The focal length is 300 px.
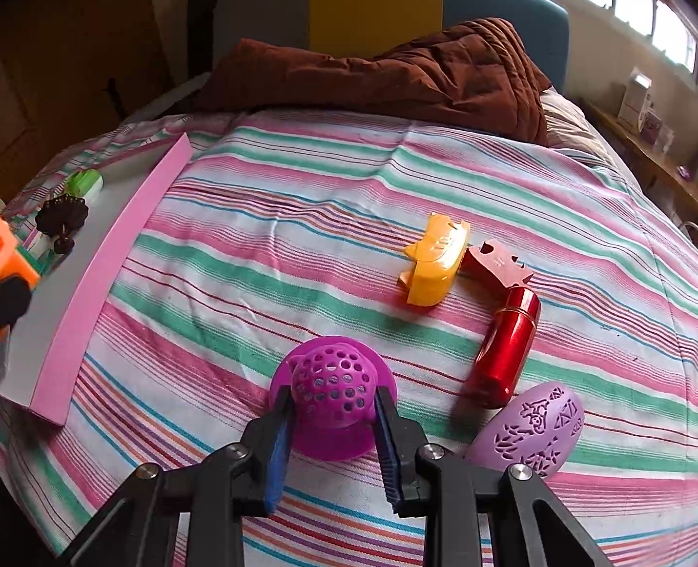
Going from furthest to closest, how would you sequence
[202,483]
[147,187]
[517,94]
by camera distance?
1. [517,94]
2. [147,187]
3. [202,483]

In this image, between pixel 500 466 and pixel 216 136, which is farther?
pixel 216 136

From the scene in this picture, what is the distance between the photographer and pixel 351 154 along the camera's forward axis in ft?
0.872

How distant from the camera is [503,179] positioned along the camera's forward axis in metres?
0.253

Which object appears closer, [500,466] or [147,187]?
[500,466]

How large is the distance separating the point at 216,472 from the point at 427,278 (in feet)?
0.414

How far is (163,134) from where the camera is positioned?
0.340 meters

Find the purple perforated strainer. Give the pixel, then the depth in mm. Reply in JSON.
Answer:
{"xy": [332, 389], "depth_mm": 87}

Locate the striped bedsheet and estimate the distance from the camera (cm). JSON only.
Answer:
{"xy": [286, 218], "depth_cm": 20.7}

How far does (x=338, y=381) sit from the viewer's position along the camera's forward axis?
8.8 centimetres

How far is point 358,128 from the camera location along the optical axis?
30.5 cm

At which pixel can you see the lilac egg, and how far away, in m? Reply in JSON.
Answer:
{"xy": [535, 430], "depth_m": 0.096}

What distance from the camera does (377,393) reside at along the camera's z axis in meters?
0.100

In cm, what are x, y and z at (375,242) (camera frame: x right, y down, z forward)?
(1.7, -2.7, 19.6)

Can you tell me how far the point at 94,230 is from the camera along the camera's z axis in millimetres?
213

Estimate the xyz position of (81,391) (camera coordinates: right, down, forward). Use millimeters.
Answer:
(-162, 60, 119)

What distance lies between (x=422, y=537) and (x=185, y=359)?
0.146 metres

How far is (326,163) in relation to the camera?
0.255 meters

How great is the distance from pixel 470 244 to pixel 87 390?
26.9cm

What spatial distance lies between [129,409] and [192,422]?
0.135ft
